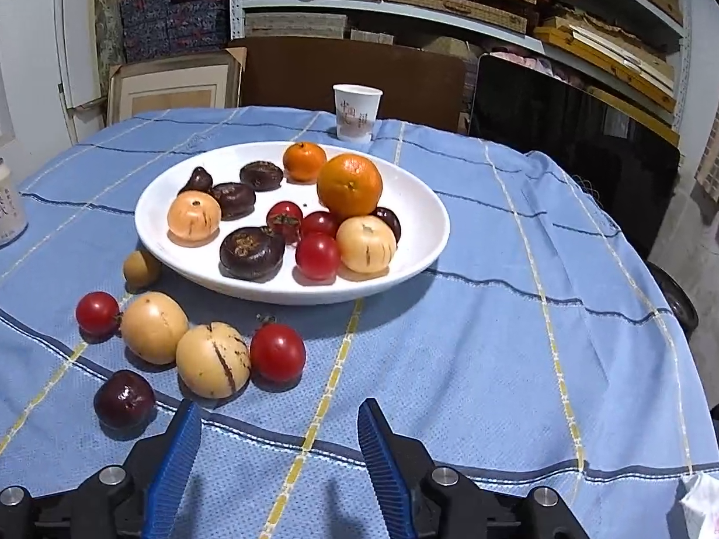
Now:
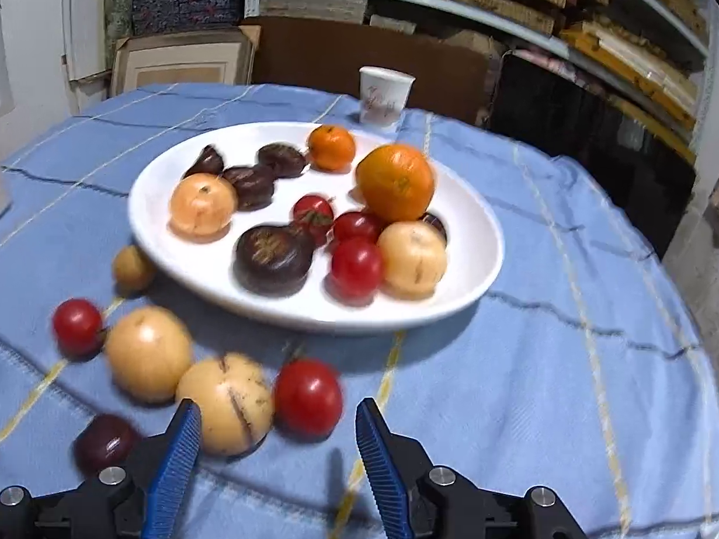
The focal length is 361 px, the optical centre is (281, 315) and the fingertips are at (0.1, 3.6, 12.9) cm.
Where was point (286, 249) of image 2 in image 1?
[259, 245]
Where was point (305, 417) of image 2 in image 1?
[274, 365]
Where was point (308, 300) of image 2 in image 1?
[280, 281]
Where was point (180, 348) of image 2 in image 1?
[178, 320]
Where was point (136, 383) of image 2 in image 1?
[145, 348]
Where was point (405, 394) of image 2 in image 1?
[361, 353]
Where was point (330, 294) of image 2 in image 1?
[298, 276]
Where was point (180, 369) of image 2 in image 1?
[178, 335]
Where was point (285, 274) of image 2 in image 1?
[260, 263]
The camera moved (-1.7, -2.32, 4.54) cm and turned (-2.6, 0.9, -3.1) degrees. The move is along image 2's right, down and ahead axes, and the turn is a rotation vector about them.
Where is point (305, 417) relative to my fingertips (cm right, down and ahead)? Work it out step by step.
In image 1: (274, 365)
Lens distortion: small
With the camera's turn undone = (274, 365) rotated by (2.6, -0.9, 3.1) degrees = (266, 348)
Parallax in y = 348 - 417 = -69 px
Pixels from centre = 348 - 315 = 33 px
Depth = (focal length · move down - pixels from centre · move ahead) / parallax = (361 · (-2.32) - 33 · 4.54) / (-69) = (-837.52 - 149.82) / (-69) = -987.34 / (-69) = 14.3 cm
Right of the camera ≈ 1.0 cm
Down from the camera ≈ 4.2 cm
Offset = (right, down, depth) - fingertips = (1.0, 4.2, 14.3) - (0.1, 3.6, 12.9) = (0.9, 0.6, 1.4) cm
Would the fingertips close on that exact spot? maybe
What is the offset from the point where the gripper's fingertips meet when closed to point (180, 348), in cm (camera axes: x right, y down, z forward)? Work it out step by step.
In image 1: (178, 320)
Lens distortion: small
With the camera's turn undone = (178, 320) rotated by (2.6, -0.9, 3.1) degrees = (172, 298)
Parallax in y = 298 - 348 = -50 px
Pixels from centre = 298 - 315 = -17 px
Depth = (focal length · move down - pixels from centre · move ahead) / parallax = (361 · (-2.32) - (-17) · 4.54) / (-50) = (-837.52 - (-77.18)) / (-50) = -760.34 / (-50) = 15.2 cm
Right of the camera = (x - centre x) · depth / focal length = (180 - 281) · 15.2 / 361 = -4.3 cm
Down from the camera = (y - centre y) · depth / focal length = (348 - 315) · 15.2 / 361 = 1.4 cm
Offset = (right, down, depth) - fingertips = (-4.3, 1.4, 15.2) - (0.1, 3.6, 12.9) = (-4.4, -2.2, 2.3) cm
Would the fingertips close on that exact spot? no
